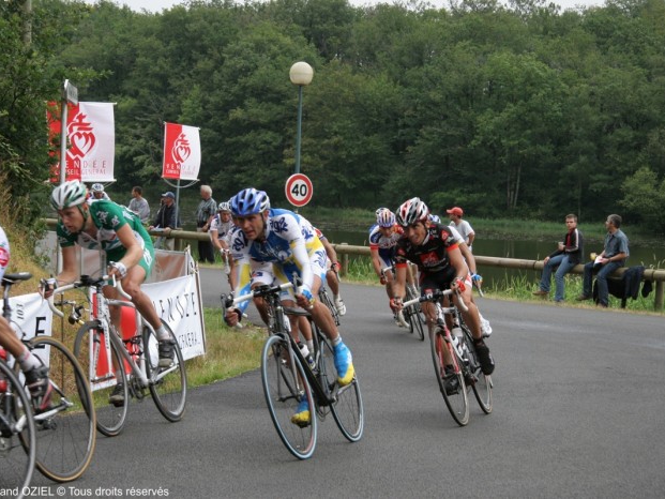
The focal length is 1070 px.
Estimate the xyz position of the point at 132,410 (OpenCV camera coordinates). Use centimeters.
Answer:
(-165, 133, 878)

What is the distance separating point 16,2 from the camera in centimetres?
1784

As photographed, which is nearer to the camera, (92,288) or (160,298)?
(92,288)

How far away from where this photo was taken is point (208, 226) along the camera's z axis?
25.8 metres

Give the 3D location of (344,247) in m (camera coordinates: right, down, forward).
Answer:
(0.27, -0.04, 24.22)

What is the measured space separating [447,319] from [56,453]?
12.8 ft

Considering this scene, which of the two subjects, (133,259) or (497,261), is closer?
(133,259)

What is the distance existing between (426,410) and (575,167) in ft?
239

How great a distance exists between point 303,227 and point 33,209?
399 inches

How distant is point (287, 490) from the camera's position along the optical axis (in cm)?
652

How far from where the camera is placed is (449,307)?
9.22 meters

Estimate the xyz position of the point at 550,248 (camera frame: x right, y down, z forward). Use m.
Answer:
(11.60, -0.03, 56.93)

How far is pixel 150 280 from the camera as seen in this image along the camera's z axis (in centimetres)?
1573

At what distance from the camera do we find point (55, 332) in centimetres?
1015

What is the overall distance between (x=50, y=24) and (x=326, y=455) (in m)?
12.7

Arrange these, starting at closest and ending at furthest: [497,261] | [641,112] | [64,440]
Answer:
[64,440] → [497,261] → [641,112]

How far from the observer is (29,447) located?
5641mm

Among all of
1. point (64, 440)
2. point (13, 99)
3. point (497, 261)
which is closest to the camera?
point (64, 440)

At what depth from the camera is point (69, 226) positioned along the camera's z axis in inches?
309

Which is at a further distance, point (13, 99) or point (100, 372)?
point (13, 99)

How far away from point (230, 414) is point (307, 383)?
1.86 meters

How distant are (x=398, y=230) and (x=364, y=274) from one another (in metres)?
11.5

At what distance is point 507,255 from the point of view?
49.0 meters
